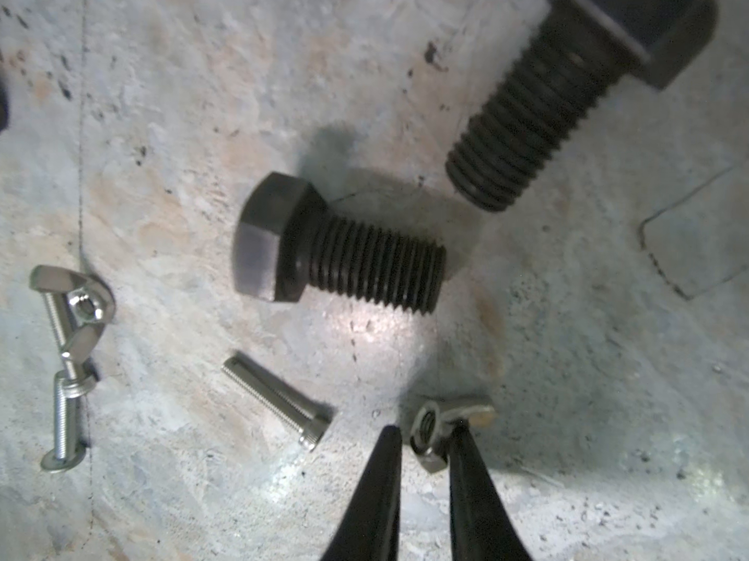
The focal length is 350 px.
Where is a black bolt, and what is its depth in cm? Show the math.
Pixel: (299, 246)
Edges: (237, 227), (442, 278)
Size in the image = sqrt((442 - 237)**2 + (278 - 227)**2) = 211 px
Actual size ~ 4.3 cm
Distance from the camera = focal length * actual size / size in the image = 350 * 4.3 / 211 = 7.1 cm
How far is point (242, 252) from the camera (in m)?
0.072
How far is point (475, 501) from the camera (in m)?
0.067
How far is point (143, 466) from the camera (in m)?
0.132
